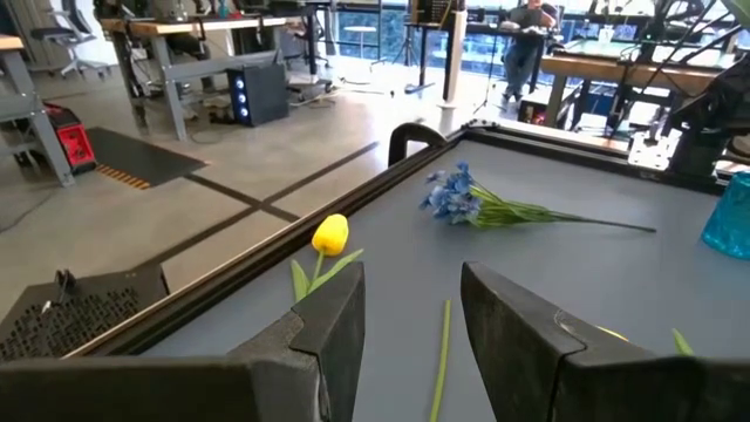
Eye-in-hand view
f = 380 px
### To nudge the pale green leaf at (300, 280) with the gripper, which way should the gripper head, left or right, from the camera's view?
left

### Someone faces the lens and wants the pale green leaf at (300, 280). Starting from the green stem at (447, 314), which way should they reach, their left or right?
right

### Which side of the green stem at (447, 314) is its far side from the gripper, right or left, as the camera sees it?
right

